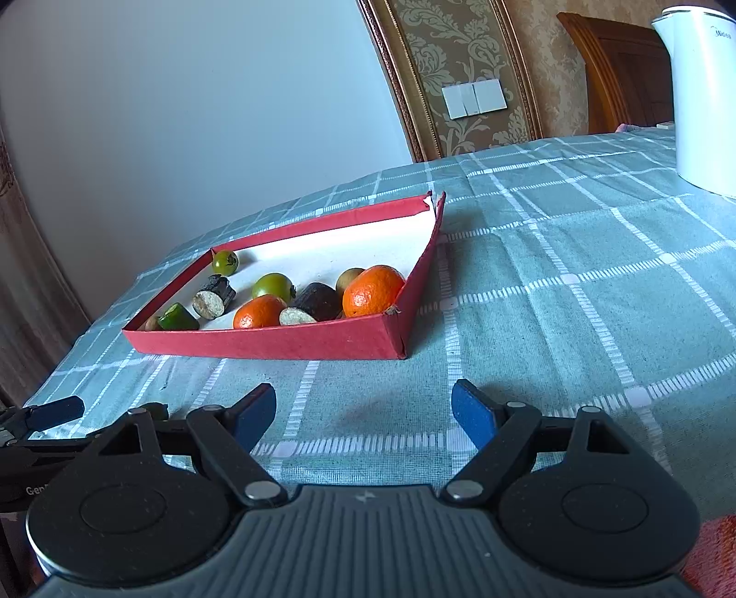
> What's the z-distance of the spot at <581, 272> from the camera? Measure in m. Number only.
0.210
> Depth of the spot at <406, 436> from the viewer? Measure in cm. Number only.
15.5
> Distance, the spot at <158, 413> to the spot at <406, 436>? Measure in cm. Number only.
17.1
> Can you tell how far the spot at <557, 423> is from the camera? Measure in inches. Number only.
3.2
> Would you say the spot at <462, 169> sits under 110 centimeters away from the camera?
yes
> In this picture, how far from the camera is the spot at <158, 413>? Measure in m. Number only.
0.202
